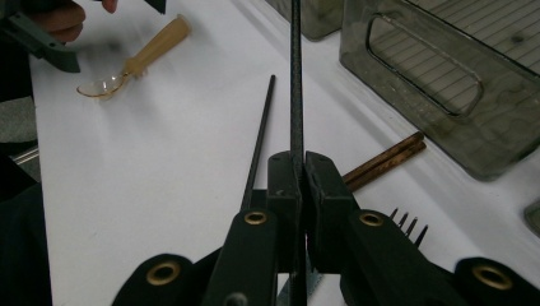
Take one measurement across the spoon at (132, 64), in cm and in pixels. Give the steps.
Real size ≈ 12.3 cm
Opposite edges: (87, 96), (188, 25)
Apparent size = √((188 - 87)² + (96 - 25)²) = 123 px
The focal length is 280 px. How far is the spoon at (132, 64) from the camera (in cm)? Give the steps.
Distance from the camera = focal length · real size / apparent size = 280 · 12.3 / 123 = 28.0 cm
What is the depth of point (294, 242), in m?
0.074
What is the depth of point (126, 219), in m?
0.194
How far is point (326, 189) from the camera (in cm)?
7.6
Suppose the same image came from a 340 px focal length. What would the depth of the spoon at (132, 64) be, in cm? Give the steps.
Distance from the camera = focal length · real size / apparent size = 340 · 12.3 / 123 = 34.0 cm
